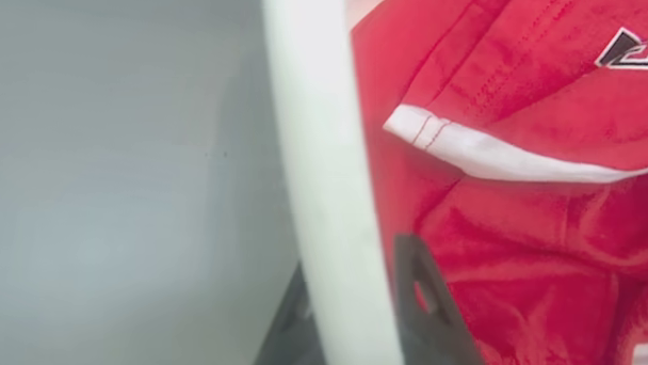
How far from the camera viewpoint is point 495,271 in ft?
0.602

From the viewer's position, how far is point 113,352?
0.209 meters

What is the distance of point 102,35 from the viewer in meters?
0.225

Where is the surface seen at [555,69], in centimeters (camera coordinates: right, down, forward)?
(8.4, -4.1, 18.4)

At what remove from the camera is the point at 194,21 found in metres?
0.230

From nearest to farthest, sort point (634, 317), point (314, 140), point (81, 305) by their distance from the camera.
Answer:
point (314, 140) < point (634, 317) < point (81, 305)

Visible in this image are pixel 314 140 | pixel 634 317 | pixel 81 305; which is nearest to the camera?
pixel 314 140

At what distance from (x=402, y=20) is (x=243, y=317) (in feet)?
0.446

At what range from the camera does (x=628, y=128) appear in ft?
0.545

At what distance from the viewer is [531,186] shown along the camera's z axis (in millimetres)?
180

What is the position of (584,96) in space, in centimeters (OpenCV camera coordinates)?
(8.9, -2.9, 17.1)

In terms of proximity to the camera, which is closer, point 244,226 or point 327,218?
point 327,218

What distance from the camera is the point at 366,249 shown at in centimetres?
6.4

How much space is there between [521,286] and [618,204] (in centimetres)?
4.5

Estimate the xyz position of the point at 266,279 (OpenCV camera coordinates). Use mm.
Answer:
(-23, 41, 220)

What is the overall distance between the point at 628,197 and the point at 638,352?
6.2 cm

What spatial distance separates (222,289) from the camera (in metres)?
0.217

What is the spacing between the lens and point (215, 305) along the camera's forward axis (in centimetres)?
21.6

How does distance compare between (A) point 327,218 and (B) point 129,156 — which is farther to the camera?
(B) point 129,156

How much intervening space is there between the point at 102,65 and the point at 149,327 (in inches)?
4.22

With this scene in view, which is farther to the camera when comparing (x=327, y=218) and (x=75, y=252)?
(x=75, y=252)

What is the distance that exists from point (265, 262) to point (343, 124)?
0.539 ft

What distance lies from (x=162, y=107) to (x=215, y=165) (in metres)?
0.032
